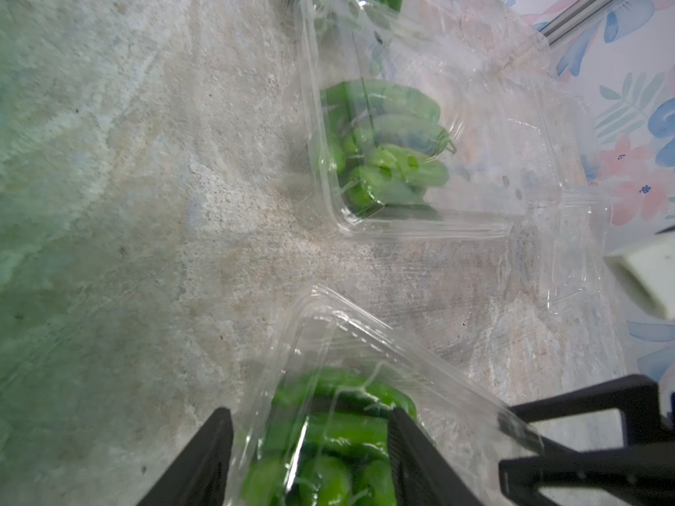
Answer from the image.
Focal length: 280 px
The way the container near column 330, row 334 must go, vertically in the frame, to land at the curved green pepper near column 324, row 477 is down.
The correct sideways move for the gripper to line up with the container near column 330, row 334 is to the right.
